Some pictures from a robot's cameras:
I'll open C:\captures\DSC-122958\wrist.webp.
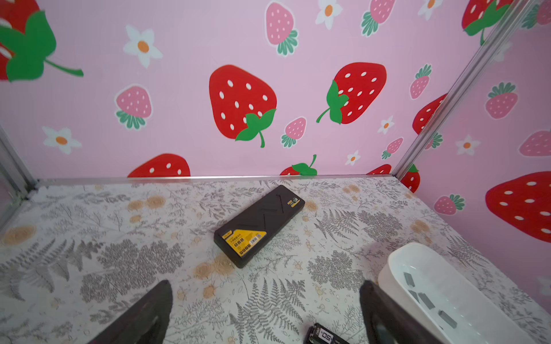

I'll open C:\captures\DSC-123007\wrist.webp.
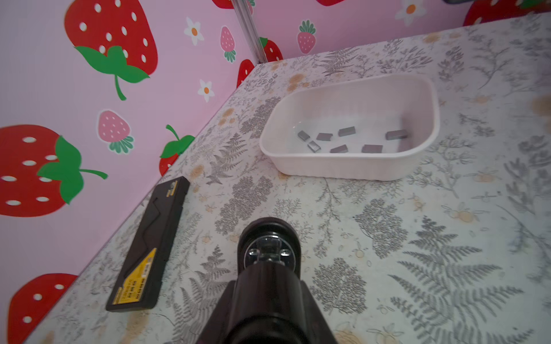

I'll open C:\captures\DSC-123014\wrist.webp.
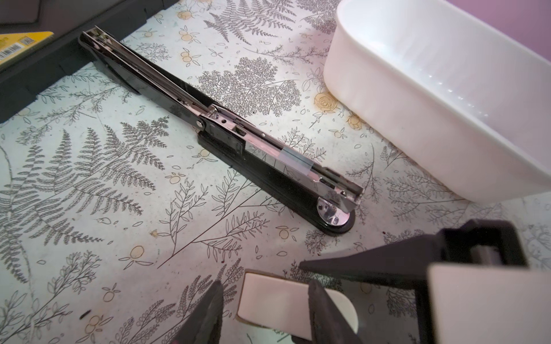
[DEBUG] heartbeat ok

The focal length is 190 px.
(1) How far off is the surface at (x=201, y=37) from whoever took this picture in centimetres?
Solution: Roughly 24.0 centimeters.
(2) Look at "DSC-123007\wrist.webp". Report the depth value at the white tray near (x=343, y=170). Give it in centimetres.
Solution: Estimated at 28.0 centimeters.
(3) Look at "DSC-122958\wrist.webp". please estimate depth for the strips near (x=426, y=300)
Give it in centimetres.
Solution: I'd estimate 41.1 centimeters.
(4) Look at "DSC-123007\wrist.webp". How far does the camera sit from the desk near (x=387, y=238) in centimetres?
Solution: About 23.8 centimeters.
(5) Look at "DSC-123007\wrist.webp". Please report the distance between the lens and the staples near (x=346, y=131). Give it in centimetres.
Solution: It's roughly 35.0 centimeters from the lens.
